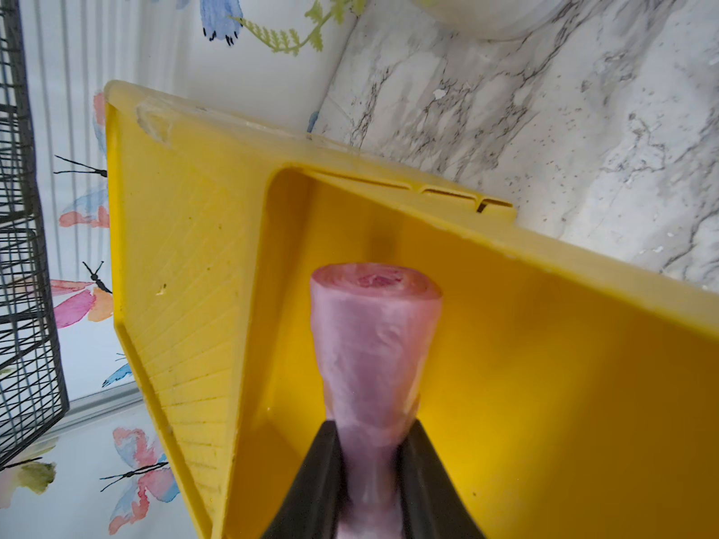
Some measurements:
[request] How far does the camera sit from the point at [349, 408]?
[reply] roughly 7.9 cm
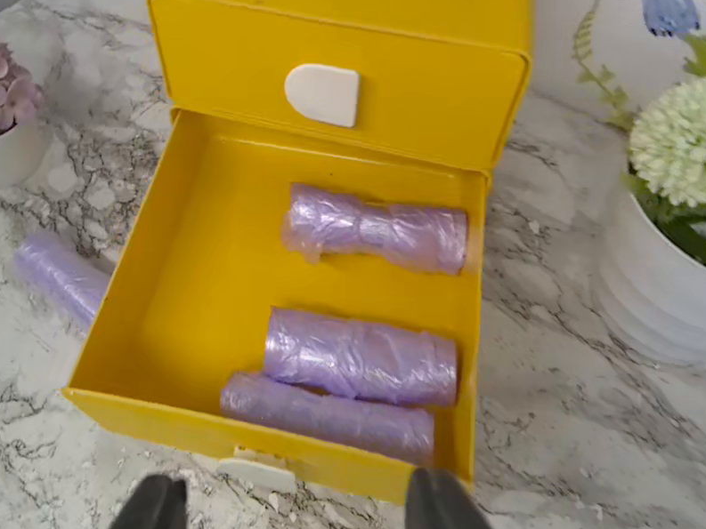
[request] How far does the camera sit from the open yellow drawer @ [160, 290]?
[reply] roughly 35.0 cm
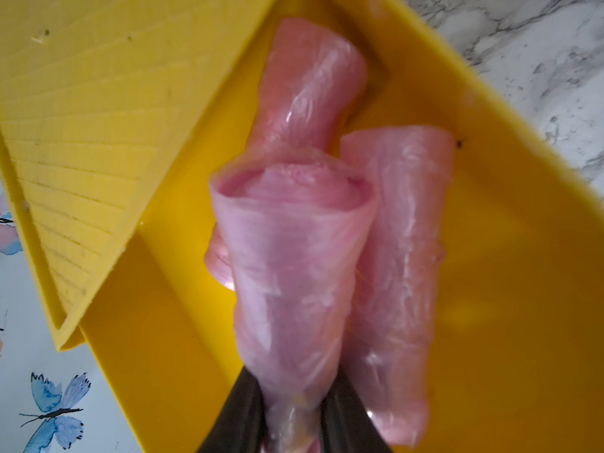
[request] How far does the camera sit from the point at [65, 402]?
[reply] roughly 43.8 cm
